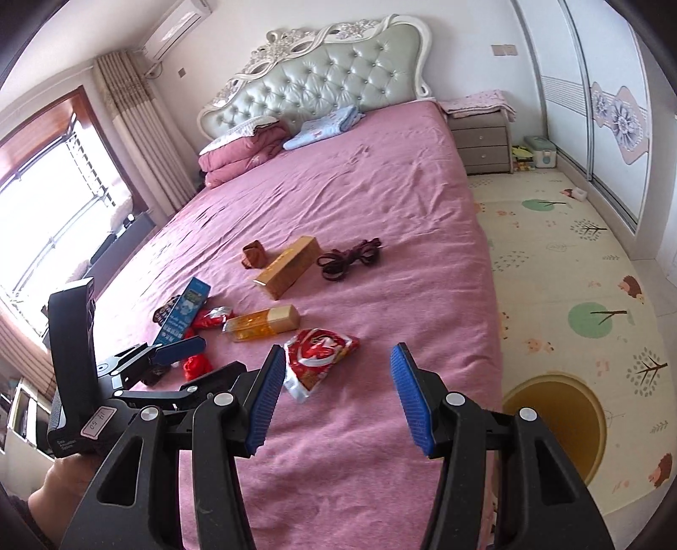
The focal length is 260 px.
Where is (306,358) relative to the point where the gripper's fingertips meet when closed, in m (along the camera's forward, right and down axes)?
(0.144, -0.034, 0.043)

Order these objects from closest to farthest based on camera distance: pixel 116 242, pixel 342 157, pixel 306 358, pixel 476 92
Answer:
1. pixel 306 358
2. pixel 342 157
3. pixel 476 92
4. pixel 116 242

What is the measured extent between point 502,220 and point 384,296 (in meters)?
1.12

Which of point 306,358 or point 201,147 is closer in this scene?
point 306,358

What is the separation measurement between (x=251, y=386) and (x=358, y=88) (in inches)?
78.19

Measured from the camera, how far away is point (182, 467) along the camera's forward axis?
22.4cm

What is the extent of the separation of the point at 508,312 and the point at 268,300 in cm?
79.0

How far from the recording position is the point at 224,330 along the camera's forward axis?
0.37 metres

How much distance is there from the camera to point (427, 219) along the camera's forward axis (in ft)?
1.39

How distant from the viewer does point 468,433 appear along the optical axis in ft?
0.20

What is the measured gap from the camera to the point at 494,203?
3.891ft

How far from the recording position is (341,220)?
20.68 inches

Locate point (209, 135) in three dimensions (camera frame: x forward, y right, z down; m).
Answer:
(2.011, -1.244, -1.460)

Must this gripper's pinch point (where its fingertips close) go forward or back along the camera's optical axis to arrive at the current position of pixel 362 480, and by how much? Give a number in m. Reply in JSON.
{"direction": "forward", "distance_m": 0.048}

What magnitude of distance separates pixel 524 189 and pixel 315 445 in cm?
166.0

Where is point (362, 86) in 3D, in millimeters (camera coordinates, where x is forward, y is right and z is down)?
(1439, 181, -1393)

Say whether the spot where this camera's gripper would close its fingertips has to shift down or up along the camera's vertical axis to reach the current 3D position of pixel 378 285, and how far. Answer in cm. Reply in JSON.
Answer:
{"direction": "up", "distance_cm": 3.6}

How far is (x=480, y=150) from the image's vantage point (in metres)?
1.32

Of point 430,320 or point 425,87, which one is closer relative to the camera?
point 430,320

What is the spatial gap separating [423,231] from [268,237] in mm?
375

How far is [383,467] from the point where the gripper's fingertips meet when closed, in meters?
0.14

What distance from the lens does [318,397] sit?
26.3 cm

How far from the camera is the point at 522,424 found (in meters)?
0.06

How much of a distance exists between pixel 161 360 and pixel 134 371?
0.04 metres

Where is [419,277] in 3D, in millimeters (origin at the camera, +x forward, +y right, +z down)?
(337, 110, -10)

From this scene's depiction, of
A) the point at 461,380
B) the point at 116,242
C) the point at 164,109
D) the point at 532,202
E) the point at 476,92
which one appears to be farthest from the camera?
the point at 164,109

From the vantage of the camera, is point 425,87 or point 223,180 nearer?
point 425,87
